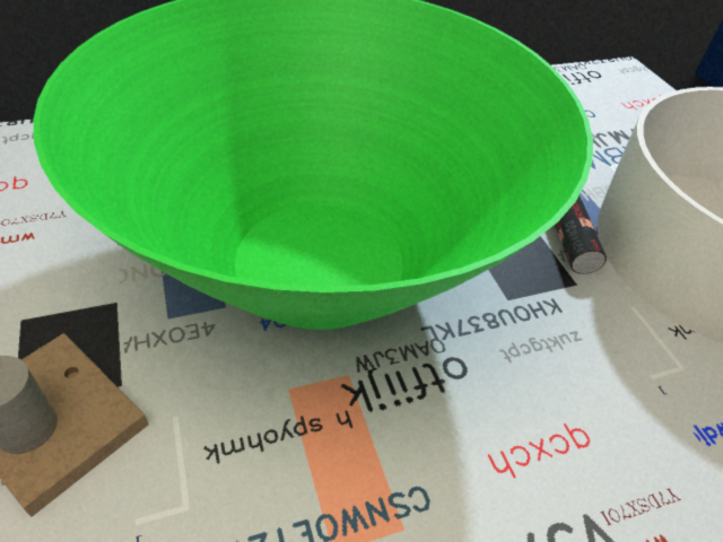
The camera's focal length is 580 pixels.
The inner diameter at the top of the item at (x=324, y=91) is 23.4 centimeters.
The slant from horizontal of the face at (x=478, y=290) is 0°.
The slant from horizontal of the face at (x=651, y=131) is 88°.
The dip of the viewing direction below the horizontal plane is 47°.
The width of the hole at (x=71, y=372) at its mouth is 0.6 centimeters.
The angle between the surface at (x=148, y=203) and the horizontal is 57°.
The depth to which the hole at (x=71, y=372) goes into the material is 0.5 centimeters.
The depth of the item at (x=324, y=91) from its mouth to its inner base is 10.9 centimeters.
